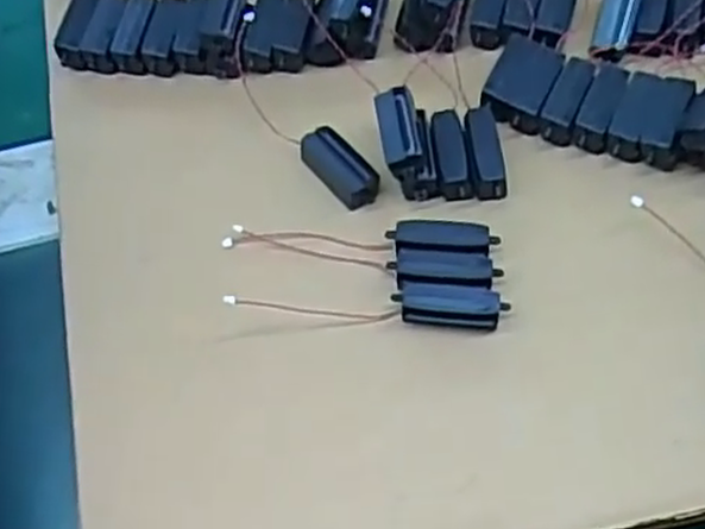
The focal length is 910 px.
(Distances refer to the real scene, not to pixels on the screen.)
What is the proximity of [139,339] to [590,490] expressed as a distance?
0.13 metres

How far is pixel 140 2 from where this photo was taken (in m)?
0.31

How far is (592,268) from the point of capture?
0.27m

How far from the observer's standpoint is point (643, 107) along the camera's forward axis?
0.916 ft

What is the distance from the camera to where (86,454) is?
249 millimetres

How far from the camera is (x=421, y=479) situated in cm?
23.9

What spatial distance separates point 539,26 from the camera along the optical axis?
29.7 centimetres

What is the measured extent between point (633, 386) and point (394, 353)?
6.6 centimetres

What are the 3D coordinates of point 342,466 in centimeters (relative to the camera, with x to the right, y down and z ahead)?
(-0.3, 5.4, 24.2)

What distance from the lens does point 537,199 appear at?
0.912ft

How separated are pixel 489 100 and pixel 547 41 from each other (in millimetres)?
32

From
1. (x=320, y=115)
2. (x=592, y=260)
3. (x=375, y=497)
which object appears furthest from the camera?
(x=320, y=115)

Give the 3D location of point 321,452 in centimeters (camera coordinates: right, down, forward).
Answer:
(-0.8, 5.0, 24.5)

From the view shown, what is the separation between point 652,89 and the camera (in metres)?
0.28

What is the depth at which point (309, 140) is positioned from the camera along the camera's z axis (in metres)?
0.28

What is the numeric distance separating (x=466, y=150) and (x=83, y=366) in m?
0.13

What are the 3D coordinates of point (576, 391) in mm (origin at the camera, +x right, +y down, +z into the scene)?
(61, 35, 248)

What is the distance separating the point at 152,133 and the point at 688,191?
0.556 feet

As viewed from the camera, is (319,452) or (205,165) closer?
(319,452)

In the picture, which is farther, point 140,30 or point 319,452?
point 140,30

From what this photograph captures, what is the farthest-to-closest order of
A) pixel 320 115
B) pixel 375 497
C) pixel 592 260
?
1. pixel 320 115
2. pixel 592 260
3. pixel 375 497

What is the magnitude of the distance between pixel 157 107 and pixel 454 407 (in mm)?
142

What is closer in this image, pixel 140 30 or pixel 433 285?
pixel 433 285
